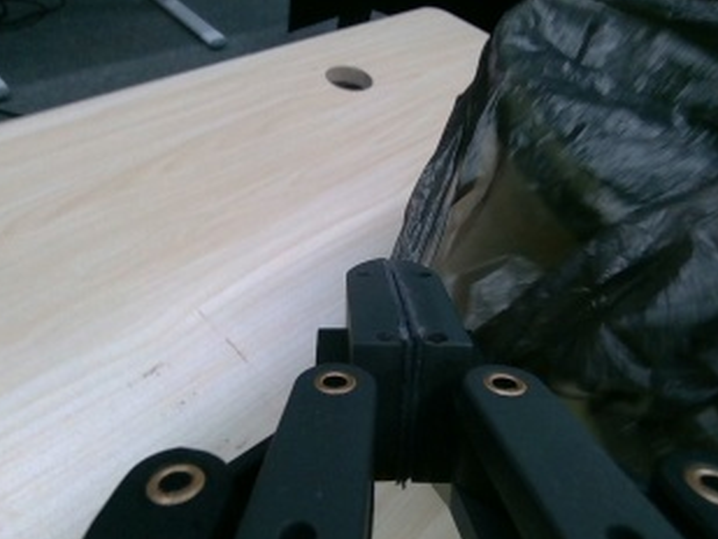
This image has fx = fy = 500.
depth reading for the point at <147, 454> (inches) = 10
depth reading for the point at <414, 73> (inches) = 22
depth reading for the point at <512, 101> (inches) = 6
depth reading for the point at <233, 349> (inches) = 11
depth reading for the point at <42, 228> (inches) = 13
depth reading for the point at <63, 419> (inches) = 10
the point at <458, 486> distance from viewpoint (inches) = 3
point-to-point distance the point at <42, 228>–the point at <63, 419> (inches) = 6
